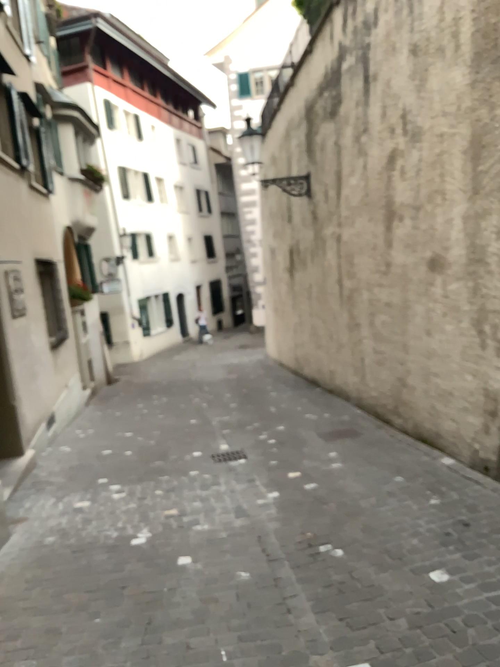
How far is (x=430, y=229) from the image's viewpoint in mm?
4605

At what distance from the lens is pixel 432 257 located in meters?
4.62

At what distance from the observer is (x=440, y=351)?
15.3ft

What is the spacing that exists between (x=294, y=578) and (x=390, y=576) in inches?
20.5

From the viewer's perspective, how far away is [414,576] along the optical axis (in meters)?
2.95

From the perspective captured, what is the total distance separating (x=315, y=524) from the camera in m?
3.85

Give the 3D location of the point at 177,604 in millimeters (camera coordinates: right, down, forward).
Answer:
(-388, 1431, 2963)

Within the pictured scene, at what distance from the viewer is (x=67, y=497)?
4961 millimetres

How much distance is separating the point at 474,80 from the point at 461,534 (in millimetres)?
3049

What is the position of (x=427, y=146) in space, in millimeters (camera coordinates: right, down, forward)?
(1411, -1487, 4527)

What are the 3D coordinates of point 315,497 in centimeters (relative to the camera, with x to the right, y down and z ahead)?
(49, 128, 435)

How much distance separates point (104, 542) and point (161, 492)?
106 cm

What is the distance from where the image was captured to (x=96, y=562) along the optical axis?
3562 mm

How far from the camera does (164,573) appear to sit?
3.34 meters

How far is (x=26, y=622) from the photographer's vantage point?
289 centimetres

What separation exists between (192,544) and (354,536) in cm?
106
